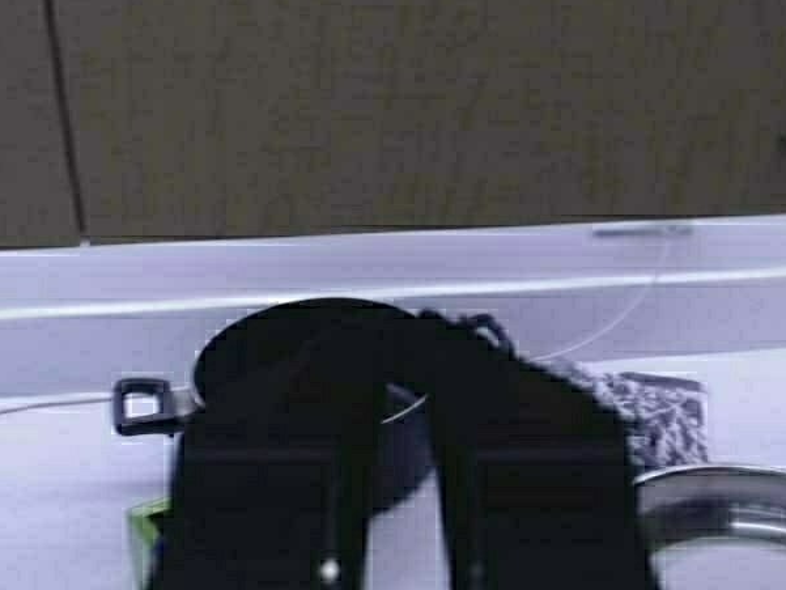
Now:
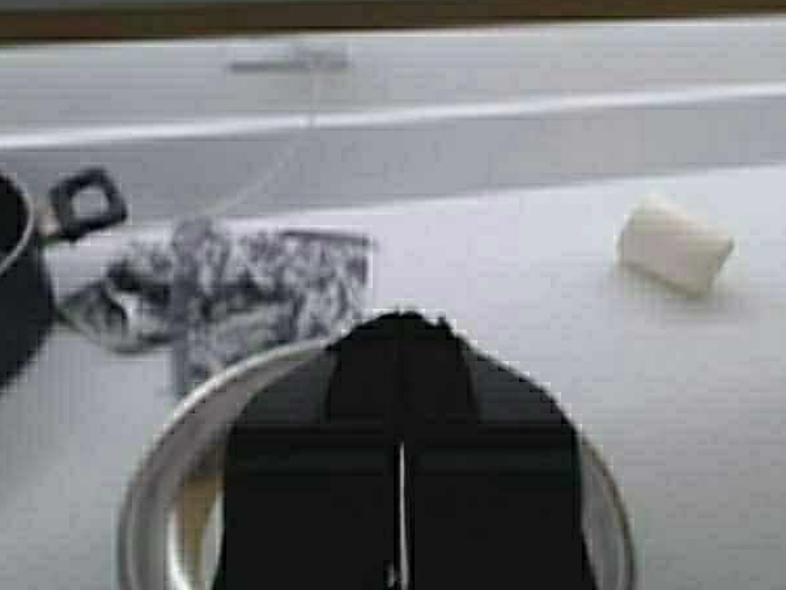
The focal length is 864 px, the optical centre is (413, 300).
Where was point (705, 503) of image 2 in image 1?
out of view
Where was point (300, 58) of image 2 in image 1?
[655, 227]
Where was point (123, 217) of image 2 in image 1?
[511, 350]
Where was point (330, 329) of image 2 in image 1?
[685, 457]
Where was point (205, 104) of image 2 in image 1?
[570, 261]
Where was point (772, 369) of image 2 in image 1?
out of view
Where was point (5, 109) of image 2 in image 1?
[416, 260]
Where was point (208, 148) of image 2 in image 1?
[567, 298]
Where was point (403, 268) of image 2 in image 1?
[734, 410]
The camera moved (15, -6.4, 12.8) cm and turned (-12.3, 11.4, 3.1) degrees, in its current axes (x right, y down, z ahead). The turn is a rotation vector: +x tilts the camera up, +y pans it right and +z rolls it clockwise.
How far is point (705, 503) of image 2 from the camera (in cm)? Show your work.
Same point in image 1: out of view, so can't triangulate
Depth by eye: about 58.5 cm
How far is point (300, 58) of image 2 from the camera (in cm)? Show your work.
Same point in image 1: (655, 227)
Lens distortion: small
Corrected for the turn = (655, 227) rotated by (12.3, -11.4, -3.1) degrees = (474, 31)
Shift in x = 474 - 300 = 174 px
Pixels from centre = 474 - 413 = 61 px
Depth = (focal length * move right - pixels from centre * move ahead) / shift = (864 * 15 - 61 * 12.8) / 174 = (12960 - 780.8) / 174 = 12179.2 / 174 = 70.0 cm
